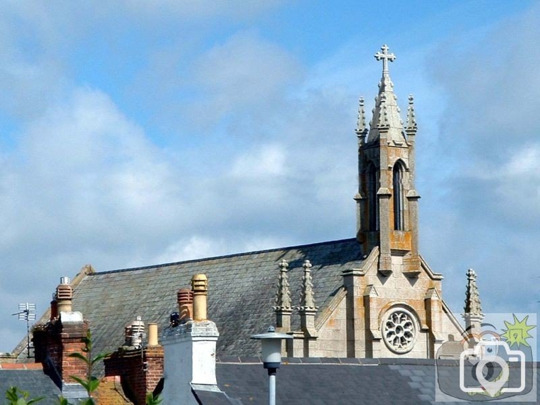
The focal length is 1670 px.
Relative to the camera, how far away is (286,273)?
7494cm

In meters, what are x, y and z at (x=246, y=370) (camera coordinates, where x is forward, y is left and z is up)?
(38.88, 0.56, -3.91)

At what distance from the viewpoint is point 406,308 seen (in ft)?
249

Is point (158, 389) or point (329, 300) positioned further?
point (329, 300)

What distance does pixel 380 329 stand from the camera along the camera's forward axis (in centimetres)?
7438

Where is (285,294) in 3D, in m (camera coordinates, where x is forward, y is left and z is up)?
(71.62, -0.65, -3.96)

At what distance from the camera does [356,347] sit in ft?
241

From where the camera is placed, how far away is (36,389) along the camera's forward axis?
1537 inches

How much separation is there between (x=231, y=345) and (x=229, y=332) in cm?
164

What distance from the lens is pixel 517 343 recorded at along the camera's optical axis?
42.5 meters

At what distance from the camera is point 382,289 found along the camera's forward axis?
75.4 m

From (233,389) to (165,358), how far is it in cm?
172

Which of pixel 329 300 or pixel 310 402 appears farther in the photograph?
pixel 329 300

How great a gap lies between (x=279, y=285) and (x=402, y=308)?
24.0ft

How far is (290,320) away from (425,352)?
6709 millimetres

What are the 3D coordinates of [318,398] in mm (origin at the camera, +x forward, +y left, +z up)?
(38594, -1118, -4540)

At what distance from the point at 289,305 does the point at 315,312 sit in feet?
5.04

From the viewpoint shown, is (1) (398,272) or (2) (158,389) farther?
(1) (398,272)

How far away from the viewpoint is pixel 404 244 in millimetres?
76312

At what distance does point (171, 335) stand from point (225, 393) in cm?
184

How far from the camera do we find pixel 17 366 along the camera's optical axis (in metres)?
40.3
